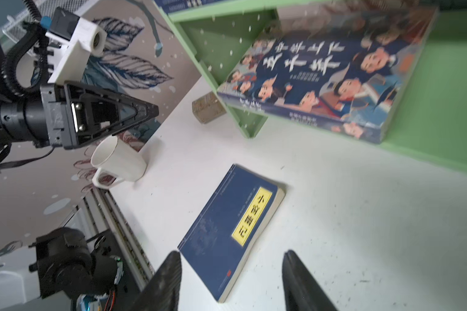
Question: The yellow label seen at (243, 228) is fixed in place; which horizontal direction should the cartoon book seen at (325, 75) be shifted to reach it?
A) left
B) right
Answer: A) left

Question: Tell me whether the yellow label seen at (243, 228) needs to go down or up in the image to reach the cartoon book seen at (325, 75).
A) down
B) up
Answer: B) up

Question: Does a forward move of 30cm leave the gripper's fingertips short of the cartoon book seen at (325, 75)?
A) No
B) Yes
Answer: A) No

